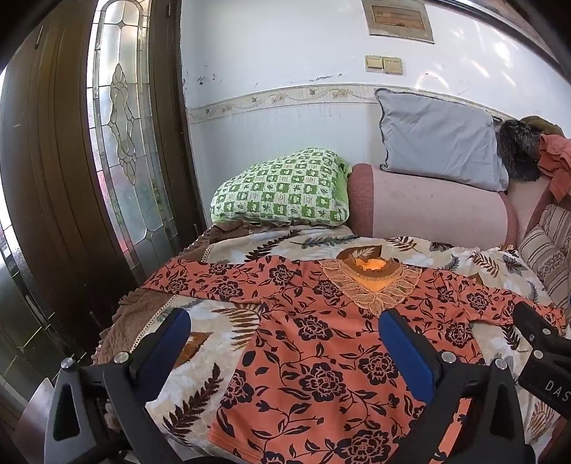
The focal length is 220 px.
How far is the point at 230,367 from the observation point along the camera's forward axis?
0.326m

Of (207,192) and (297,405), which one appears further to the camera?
(207,192)

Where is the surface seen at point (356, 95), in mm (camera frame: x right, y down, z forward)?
(322, -626, 840)

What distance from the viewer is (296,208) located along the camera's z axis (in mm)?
737

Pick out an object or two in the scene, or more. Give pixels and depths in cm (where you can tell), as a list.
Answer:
- stained-glass door (121, 116)
- leaf-patterned bedspread (248, 246): 68.9 cm

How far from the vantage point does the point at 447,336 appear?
33.1cm

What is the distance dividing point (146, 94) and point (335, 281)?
1146mm

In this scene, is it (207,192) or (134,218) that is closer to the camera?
(134,218)

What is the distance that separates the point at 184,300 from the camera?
1.605 ft

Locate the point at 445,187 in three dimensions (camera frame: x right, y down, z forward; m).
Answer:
(0.628, -0.186, 0.695)

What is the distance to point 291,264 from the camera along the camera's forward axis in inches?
23.06

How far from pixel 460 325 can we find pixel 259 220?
2.220ft

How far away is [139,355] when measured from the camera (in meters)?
0.060

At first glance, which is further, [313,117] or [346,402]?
[313,117]

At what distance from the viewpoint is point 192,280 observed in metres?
0.556

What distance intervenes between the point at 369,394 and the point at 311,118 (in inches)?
41.48

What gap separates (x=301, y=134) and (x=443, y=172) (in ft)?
2.206

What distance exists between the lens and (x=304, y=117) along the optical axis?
3.159 feet
